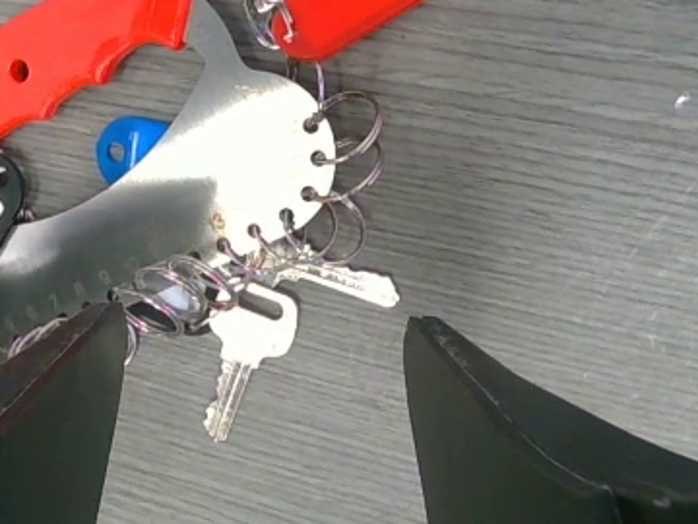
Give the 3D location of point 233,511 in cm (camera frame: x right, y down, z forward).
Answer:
(-3.6, 7.7, 23.5)

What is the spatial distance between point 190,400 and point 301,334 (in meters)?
0.042

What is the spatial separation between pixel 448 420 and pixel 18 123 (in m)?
0.160

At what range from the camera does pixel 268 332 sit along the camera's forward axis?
21.8 centimetres

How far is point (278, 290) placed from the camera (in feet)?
0.710

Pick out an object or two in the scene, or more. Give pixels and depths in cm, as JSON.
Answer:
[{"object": "red handle", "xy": [41, 66], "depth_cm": 20.4}, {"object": "silver key", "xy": [243, 338], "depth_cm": 21.9}]

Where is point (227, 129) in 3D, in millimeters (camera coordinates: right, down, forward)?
(-32, -35, 197)

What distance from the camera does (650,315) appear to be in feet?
0.653

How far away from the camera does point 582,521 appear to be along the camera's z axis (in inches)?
2.70

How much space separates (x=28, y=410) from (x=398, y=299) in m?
0.129

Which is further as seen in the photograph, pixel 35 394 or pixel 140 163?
pixel 140 163

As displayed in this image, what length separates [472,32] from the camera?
0.191 metres

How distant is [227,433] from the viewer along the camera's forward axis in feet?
0.751

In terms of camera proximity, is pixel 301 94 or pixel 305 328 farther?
pixel 305 328

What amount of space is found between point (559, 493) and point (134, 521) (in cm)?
20.1

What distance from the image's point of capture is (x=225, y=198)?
0.202m

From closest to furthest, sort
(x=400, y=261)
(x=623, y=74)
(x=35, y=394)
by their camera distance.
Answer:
(x=35, y=394) < (x=623, y=74) < (x=400, y=261)

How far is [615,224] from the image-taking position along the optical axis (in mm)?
196
